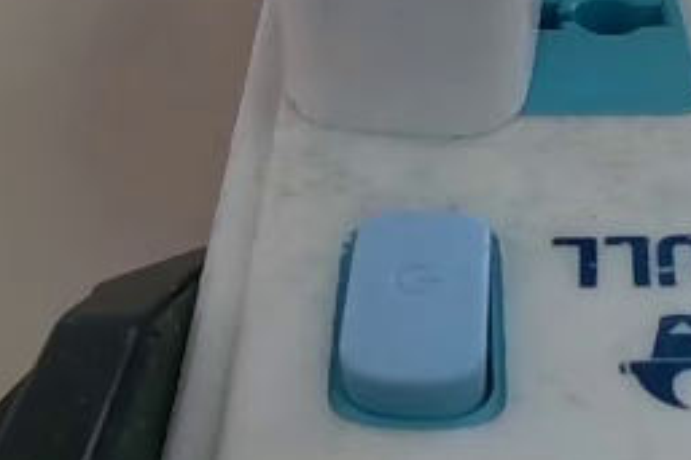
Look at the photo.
Measuring horizontal pixel position from the image's left edge, is the blue switch nearer to that edge than the power strip?
[A] no [B] yes
[B] yes
Scanning the image like a line of Arabic text, which would you come to first, the power strip or the blue switch?
[A] the blue switch [B] the power strip
[B] the power strip
